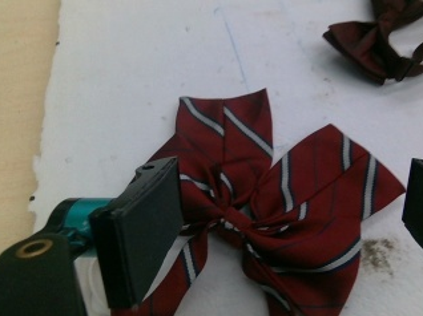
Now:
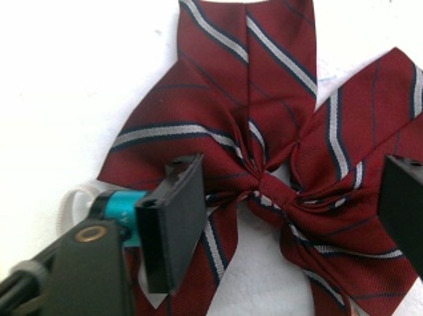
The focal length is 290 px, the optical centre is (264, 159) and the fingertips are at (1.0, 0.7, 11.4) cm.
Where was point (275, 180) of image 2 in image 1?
[237, 211]
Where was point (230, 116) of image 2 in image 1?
[208, 169]
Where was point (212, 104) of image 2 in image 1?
[195, 161]
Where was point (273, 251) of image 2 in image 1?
[237, 272]
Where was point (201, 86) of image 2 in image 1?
[189, 150]
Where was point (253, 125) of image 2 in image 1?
[224, 176]
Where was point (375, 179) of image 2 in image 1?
[315, 214]
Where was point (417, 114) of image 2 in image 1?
[346, 168]
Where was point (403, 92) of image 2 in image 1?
[336, 153]
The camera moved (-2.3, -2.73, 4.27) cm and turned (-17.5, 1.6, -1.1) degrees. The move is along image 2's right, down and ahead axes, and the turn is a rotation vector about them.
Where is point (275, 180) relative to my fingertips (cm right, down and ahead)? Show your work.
In image 1: (237, 211)
Lens distortion: small
With the camera's turn undone = (237, 211) rotated by (17.5, -1.6, 1.1) degrees = (229, 121)
Shift in y = 121 - 180 = -59 px
Pixels from centre = 121 - 159 = -38 px
Depth = (focal length * move down - pixels from centre * move ahead) / shift = (290 * (-2.73) - (-38) * 4.27) / (-59) = (-791.7 - (-162.26)) / (-59) = -629.44 / (-59) = 10.7 cm
Right of the camera = (x - centre x) * depth / focal length = (275 - 264) * 10.7 / 290 = 0.4 cm
Down from the camera = (y - centre y) * depth / focal length = (180 - 159) * 10.7 / 290 = 0.8 cm
From the fingertips = (right, down, depth) - fingertips = (0.4, 0.8, 10.7) - (1.0, 0.7, 11.4) = (-0.6, 0.1, -0.7) cm
Between the fingers? yes
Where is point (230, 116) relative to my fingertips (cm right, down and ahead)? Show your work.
In image 1: (208, 169)
Lens distortion: small
With the camera's turn undone = (208, 169) rotated by (17.5, -1.6, 1.1) degrees = (198, 77)
Shift in y = 77 - 116 = -39 px
Pixels from centre = 77 - 159 = -82 px
Depth = (focal length * move down - pixels from centre * move ahead) / shift = (290 * (-2.73) - (-82) * 4.27) / (-39) = (-791.7 - (-350.14)) / (-39) = -441.56 / (-39) = 11.3 cm
Right of the camera = (x - centre x) * depth / focal length = (230 - 264) * 11.3 / 290 = -1.3 cm
Down from the camera = (y - centre y) * depth / focal length = (116 - 159) * 11.3 / 290 = -1.7 cm
From the fingertips = (right, down, depth) - fingertips = (-1.3, -1.7, 11.3) - (1.0, 0.7, 11.4) = (-2.3, -2.4, -0.1) cm
Between the fingers? no
